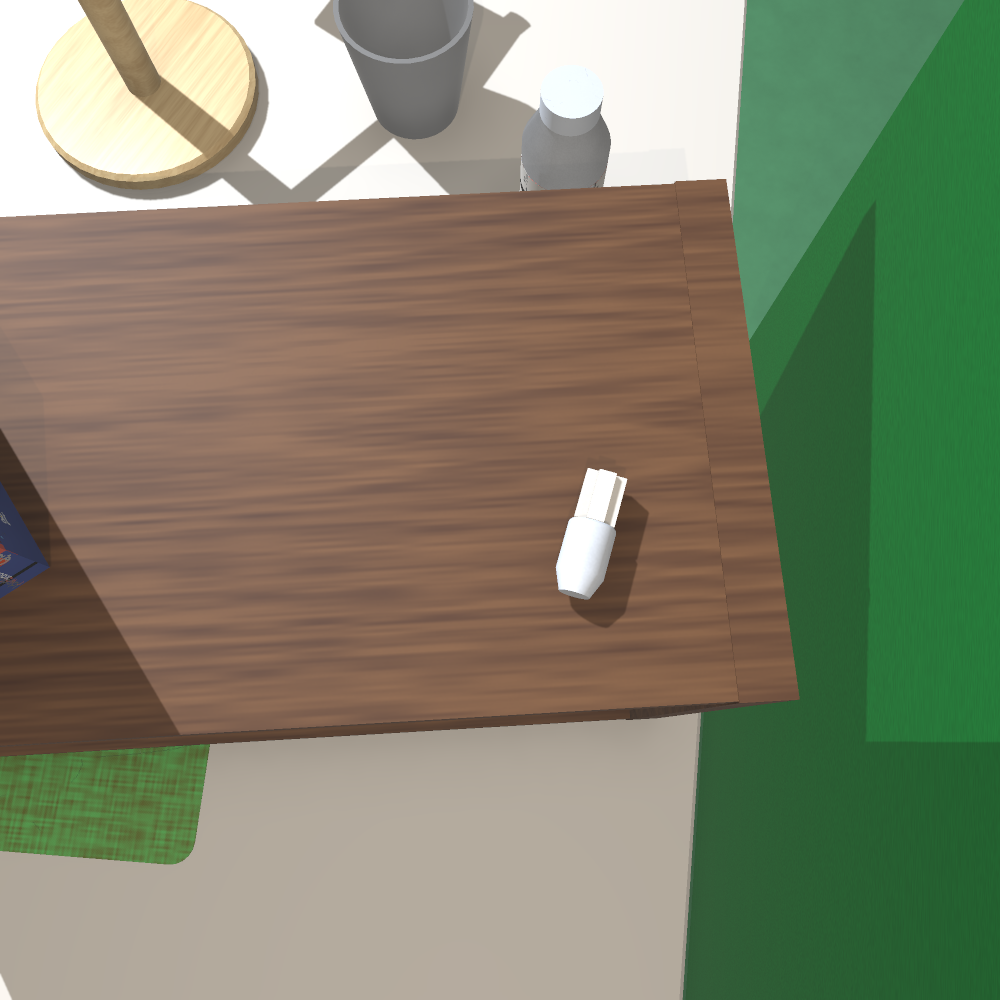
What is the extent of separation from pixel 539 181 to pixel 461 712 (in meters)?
0.314

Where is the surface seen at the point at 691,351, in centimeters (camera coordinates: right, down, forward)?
(5.9, -4.6, 27.5)

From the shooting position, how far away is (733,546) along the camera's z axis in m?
0.259

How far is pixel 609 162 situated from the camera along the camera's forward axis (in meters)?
0.554

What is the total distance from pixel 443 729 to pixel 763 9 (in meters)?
1.554

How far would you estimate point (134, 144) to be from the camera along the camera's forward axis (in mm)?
540

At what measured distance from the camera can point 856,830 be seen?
0.688 metres

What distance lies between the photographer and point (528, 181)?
0.474 metres

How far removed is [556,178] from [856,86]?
4.349 feet

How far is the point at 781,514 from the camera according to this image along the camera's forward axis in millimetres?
992

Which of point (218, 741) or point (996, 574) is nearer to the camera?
point (218, 741)

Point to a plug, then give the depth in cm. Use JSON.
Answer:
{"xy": [590, 534], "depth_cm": 24.7}

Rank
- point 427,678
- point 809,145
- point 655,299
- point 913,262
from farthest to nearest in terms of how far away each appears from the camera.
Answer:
point 809,145 > point 913,262 > point 655,299 > point 427,678

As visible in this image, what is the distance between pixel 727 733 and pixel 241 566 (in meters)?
0.963

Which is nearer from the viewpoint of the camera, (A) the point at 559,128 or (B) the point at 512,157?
(A) the point at 559,128

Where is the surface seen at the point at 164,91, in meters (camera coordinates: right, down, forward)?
(-0.206, -0.251, 0.550)

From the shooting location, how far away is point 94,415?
0.883 ft

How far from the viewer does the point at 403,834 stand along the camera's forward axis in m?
0.453
